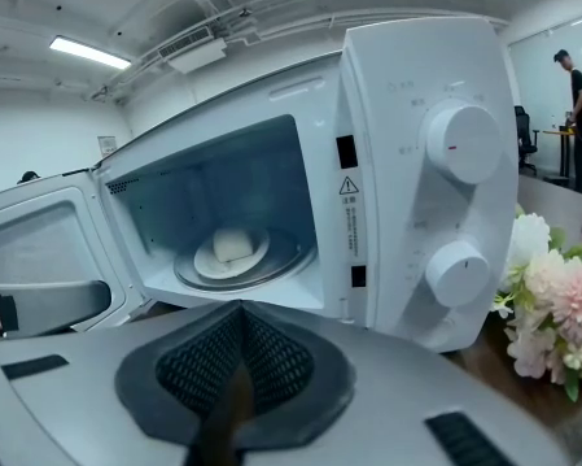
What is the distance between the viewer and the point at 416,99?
0.275ft

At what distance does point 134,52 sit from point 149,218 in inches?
145.83

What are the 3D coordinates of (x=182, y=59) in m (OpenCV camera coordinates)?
(-1.571, -2.701, 2.021)

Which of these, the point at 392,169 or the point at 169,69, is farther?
the point at 169,69

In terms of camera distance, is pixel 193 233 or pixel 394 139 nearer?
pixel 394 139

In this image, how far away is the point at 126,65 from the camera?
165.8cm

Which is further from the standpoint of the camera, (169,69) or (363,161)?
(169,69)

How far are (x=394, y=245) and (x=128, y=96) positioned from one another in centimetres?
505.1

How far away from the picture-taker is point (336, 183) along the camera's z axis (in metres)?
0.145

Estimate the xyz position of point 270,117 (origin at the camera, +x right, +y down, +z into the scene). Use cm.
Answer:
(-1.3, -8.6, 13.2)

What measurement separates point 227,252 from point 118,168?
0.197 m

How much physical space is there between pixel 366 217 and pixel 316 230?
0.040 m

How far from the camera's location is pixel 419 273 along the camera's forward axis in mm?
124

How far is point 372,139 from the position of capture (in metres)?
0.101

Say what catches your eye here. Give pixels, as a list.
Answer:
- glass turntable (281, 261)

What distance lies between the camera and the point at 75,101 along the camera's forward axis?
167.4cm

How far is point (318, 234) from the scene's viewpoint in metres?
0.166

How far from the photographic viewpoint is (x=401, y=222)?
115 mm
